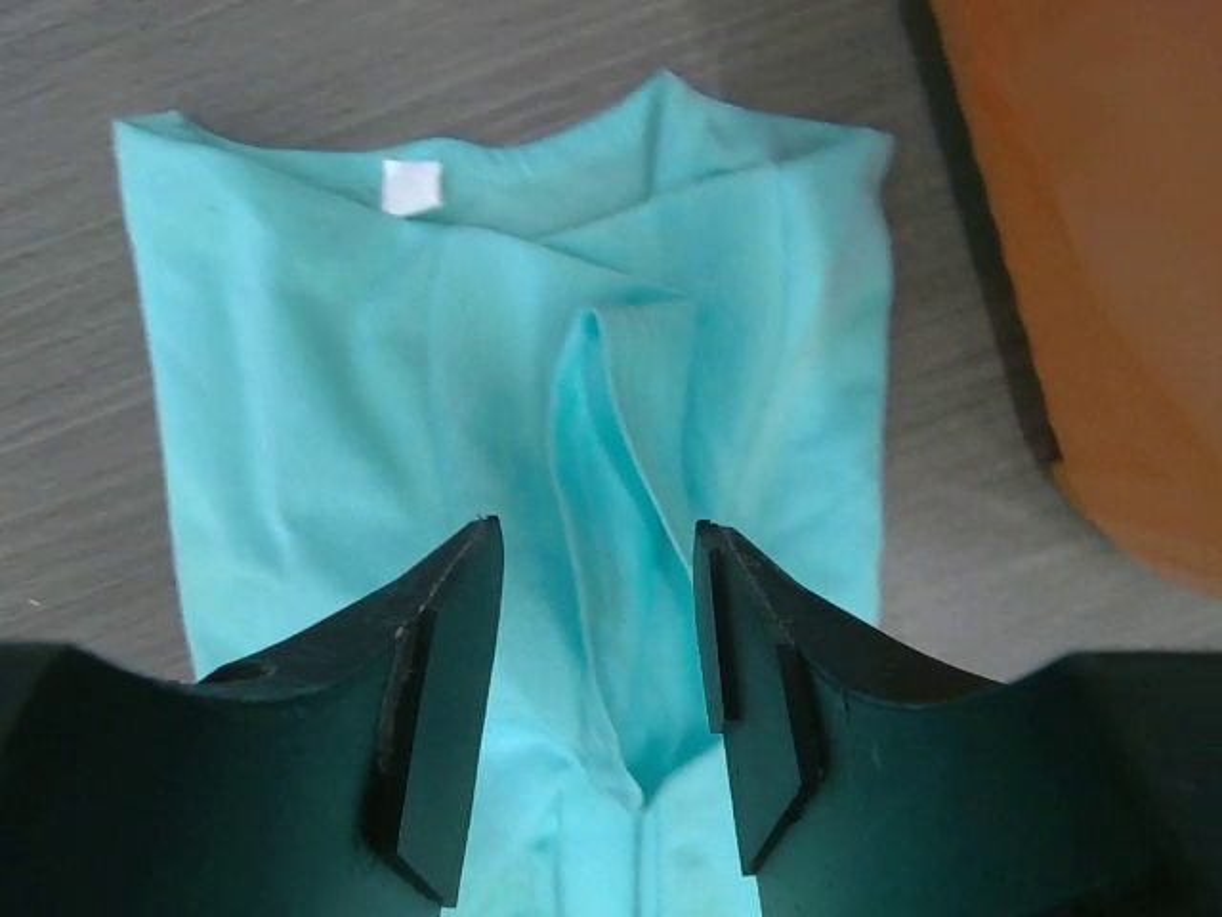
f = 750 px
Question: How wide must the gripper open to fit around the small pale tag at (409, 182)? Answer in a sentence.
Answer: From the image, the width of the small pale tag at (409, 182) is estimated at 0.020 m.

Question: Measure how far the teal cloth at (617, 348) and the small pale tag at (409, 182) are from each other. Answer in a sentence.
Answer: The 3D distance between the teal cloth at (617, 348) and the small pale tag at (409, 182) comes to 0.091 m.

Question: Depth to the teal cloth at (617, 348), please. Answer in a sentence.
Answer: The range from the camera to the teal cloth at (617, 348) is 0.238 m.

